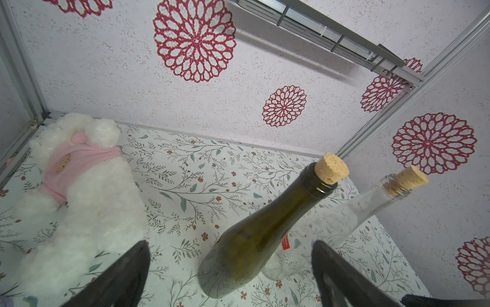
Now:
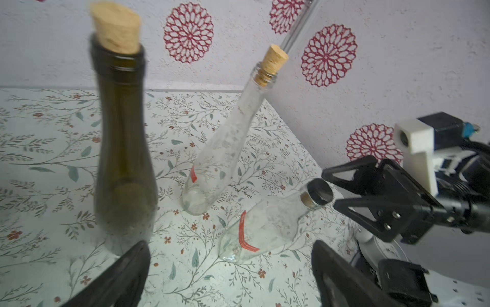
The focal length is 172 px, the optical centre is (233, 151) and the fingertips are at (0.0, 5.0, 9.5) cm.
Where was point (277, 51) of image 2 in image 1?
[417, 173]
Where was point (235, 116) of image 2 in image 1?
[353, 209]
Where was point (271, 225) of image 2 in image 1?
out of view
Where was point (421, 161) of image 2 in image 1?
out of view
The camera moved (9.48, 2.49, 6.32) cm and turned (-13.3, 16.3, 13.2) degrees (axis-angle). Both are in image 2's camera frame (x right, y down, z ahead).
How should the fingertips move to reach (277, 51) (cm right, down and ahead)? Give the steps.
Match in image 1: (417, 173)
Lens distortion: small
Without the rotation = (417, 173) rotated by (13.3, -16.3, -13.2) degrees = (334, 103)
Shift in x = 334 - 277 = 57 px
Pixels from centre = 334 - 233 = 101 px
Depth = (focal length × move right - pixels from centre × move ahead) / shift = (172 × 9.48 - 101 × 6.32) / 57 = (1630.56 - 638.32) / 57 = 992.24 / 57 = 17.4 cm
Right of the camera ≈ 4.5 cm
Down from the camera ≈ -9.5 cm
Offset = (right, down, depth) - fingertips = (4.5, -9.5, 17.4) - (0.0, 5.0, 9.5) = (4.5, -14.5, 7.9) cm
Between the fingers? no
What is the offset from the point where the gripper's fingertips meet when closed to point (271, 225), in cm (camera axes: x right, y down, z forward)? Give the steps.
Match in image 1: out of view, so can't triangulate
Depth by eye ≈ 24.8 cm
Right of the camera ≈ 5.5 cm
Down from the camera ≈ 10.0 cm
Offset = (right, down, depth) - fingertips = (5.5, 10.0, 24.8) - (0.0, 5.0, 9.5) = (5.5, 5.0, 15.3) cm
Between the fingers? no
